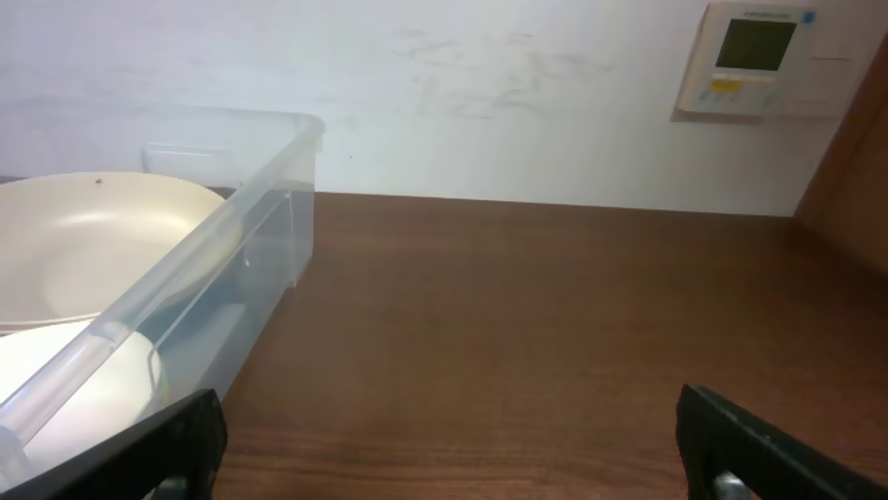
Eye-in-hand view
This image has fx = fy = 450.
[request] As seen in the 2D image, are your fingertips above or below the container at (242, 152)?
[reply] below
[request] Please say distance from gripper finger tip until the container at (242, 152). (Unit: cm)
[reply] 40.9 cm
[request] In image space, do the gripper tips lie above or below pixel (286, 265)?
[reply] below
